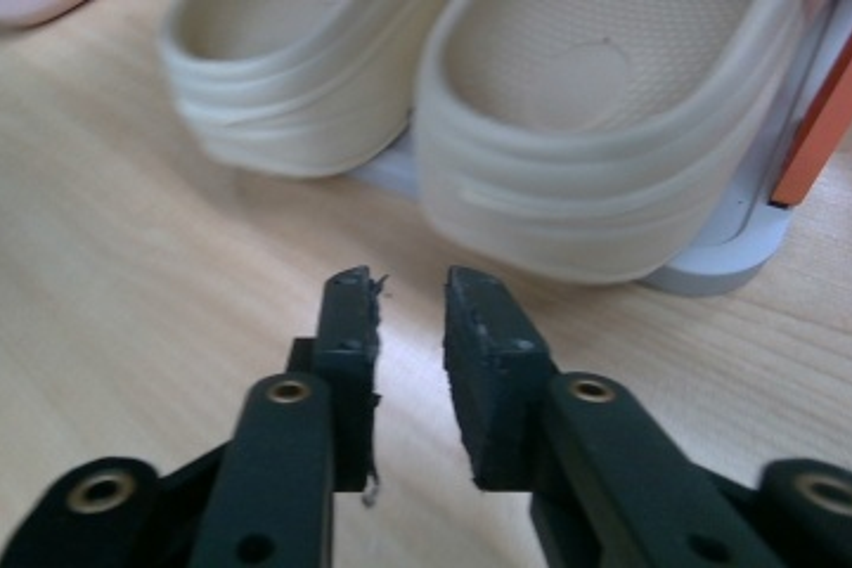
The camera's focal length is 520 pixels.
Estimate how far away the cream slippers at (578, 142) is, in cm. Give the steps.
Physical size: about 7.9 cm
Endpoints: (415, 142), (749, 142)
Size in pixels = 749 - 415 = 334 px
Depth = focal length * physical size / size in pixels = 520 * 7.9 / 334 = 12.3 cm
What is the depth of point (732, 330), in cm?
14.4
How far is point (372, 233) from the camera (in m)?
0.190
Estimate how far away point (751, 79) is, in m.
0.110
